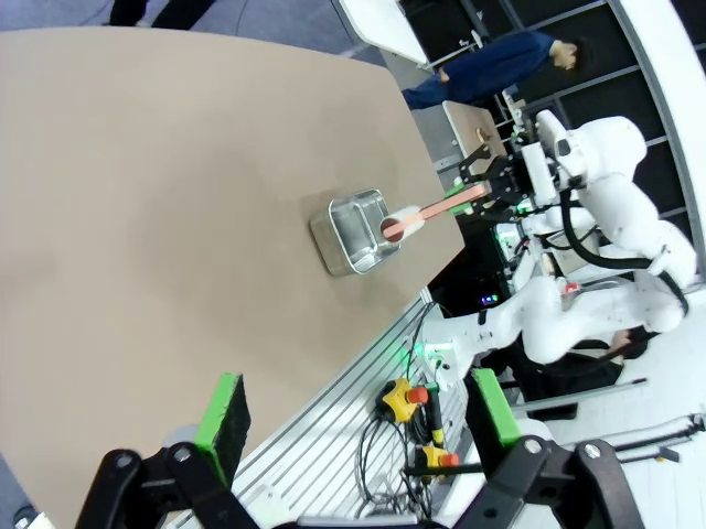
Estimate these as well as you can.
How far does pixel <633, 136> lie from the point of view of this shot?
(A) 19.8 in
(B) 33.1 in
(A)
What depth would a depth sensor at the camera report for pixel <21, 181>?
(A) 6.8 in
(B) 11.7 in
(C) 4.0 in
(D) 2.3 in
(B)
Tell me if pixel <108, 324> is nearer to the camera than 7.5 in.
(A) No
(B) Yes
(A)
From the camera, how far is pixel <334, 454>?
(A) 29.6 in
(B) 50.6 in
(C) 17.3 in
(A)
